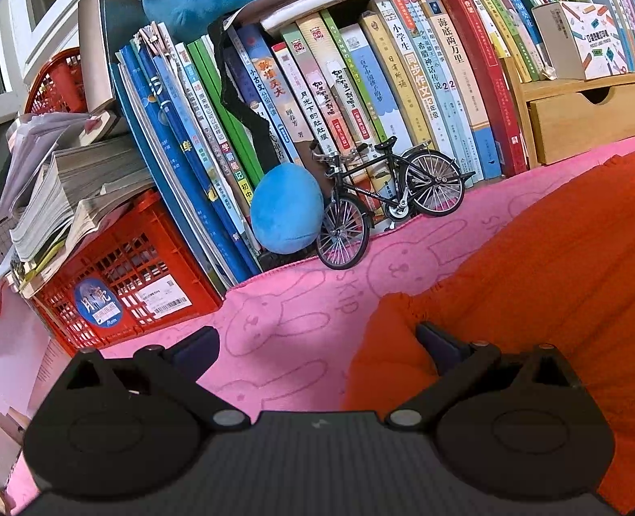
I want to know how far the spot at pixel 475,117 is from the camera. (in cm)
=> 25.6 cm
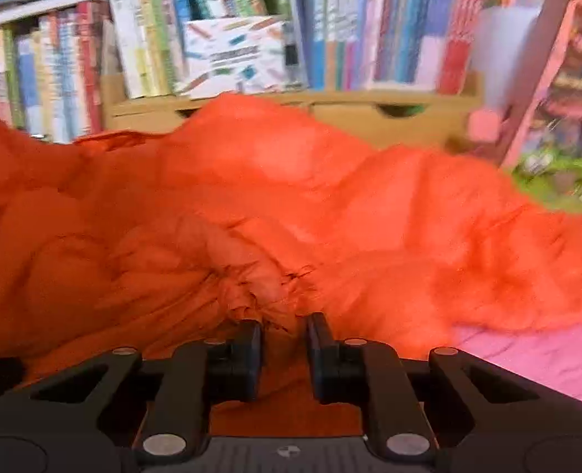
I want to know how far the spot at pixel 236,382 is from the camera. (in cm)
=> 9.0 cm
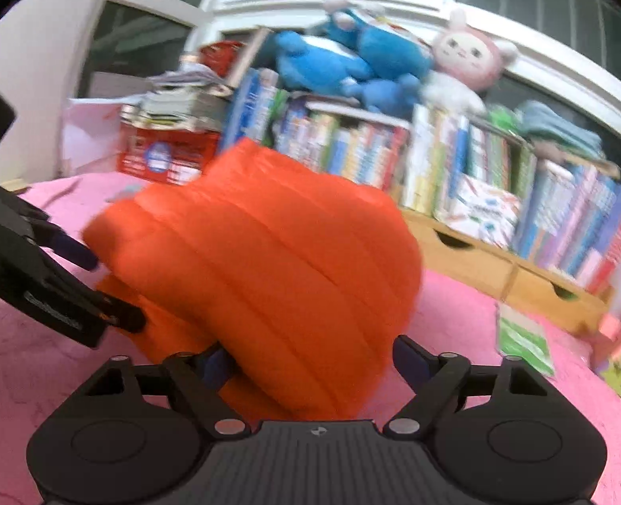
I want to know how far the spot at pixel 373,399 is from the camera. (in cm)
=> 19.2 cm
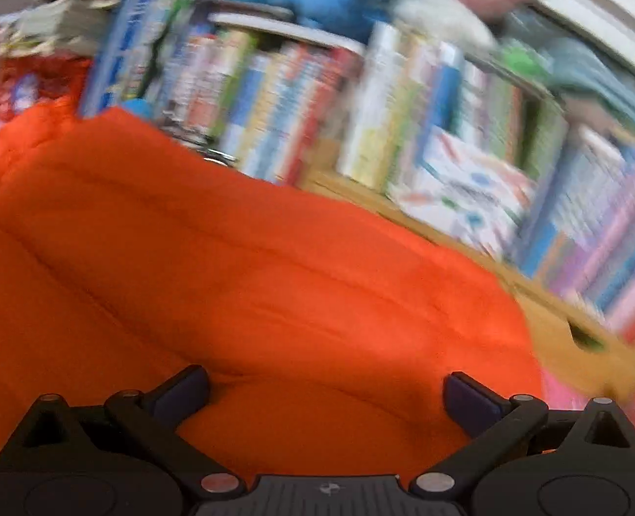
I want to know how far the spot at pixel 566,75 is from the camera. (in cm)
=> 34.5 cm
